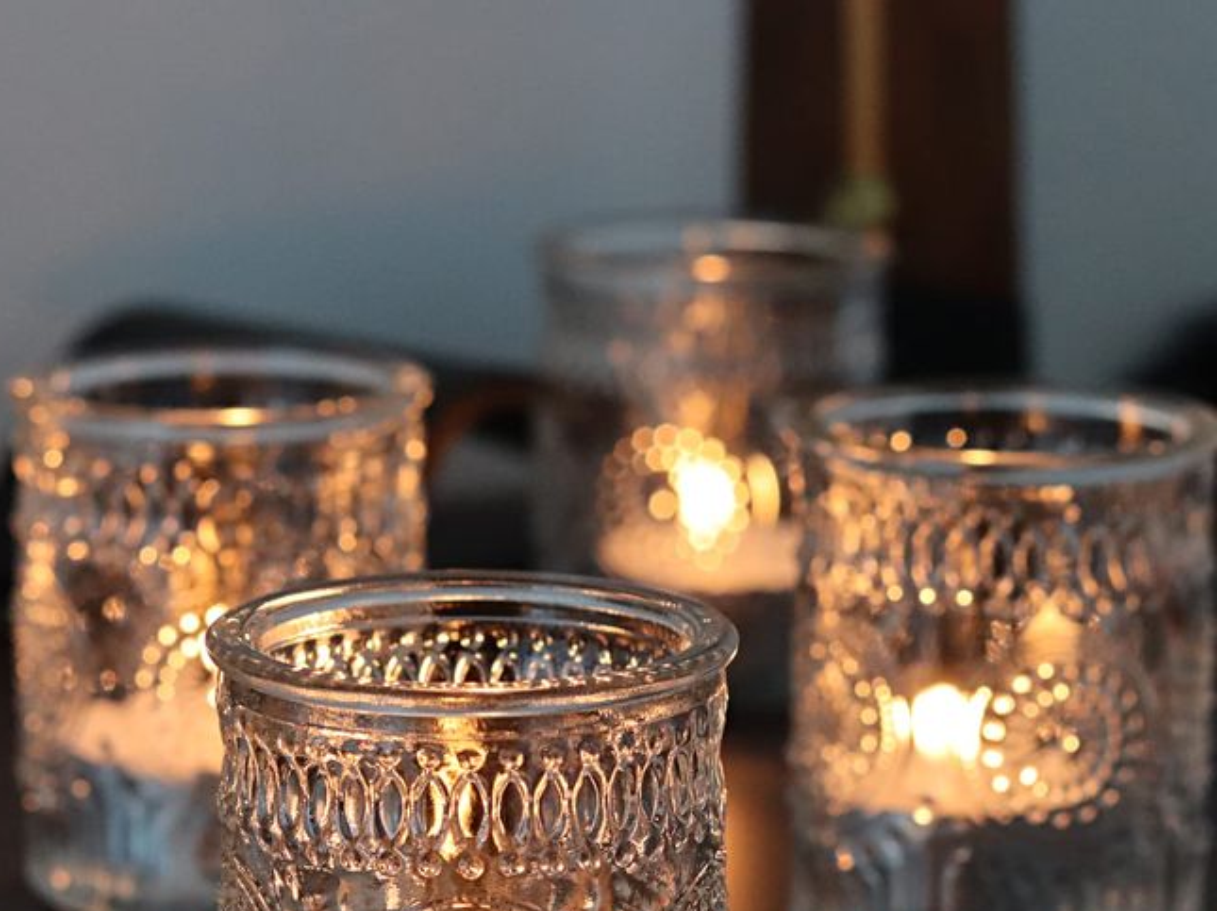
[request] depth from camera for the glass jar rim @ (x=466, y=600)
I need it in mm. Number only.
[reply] 590
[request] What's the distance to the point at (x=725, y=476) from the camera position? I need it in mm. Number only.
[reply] 870
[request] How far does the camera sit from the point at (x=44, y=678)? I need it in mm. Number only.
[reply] 721
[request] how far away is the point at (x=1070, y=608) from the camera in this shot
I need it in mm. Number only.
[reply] 667
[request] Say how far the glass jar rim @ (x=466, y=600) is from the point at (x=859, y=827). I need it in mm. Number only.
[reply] 115
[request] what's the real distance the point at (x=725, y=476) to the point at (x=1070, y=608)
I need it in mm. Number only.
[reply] 211
